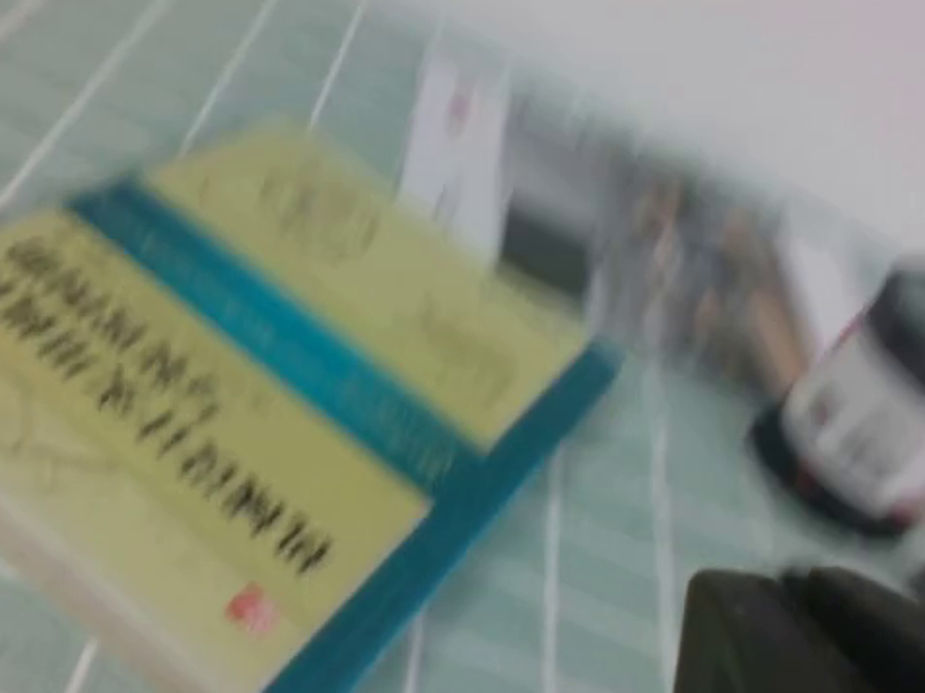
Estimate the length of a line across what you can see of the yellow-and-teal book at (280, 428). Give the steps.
Actual size: about 19.0 cm
Endpoints: (37, 215), (446, 574)
Size in the image = sqrt((446 - 37)^2 + (574 - 215)^2) = 544 px
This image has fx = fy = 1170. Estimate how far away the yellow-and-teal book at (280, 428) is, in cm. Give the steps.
Distance = focal length * actual size / size in the image = 1170 * 19.0 / 544 = 40.9 cm
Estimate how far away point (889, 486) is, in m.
0.501
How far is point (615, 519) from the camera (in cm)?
46.7
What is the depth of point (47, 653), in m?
0.329
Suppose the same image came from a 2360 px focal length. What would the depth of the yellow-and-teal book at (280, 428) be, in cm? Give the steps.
Distance = focal length * actual size / size in the image = 2360 * 19.0 / 544 = 82.4 cm
